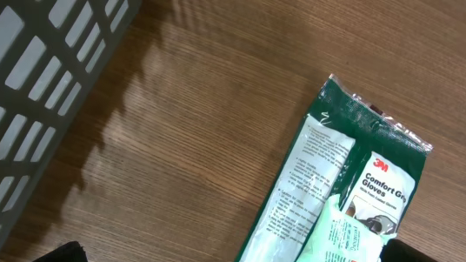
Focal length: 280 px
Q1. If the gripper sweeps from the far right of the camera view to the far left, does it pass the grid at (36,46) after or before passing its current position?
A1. after

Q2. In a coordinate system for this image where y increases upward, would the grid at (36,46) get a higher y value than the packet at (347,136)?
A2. yes

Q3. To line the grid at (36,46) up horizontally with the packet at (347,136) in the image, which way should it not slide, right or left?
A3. left

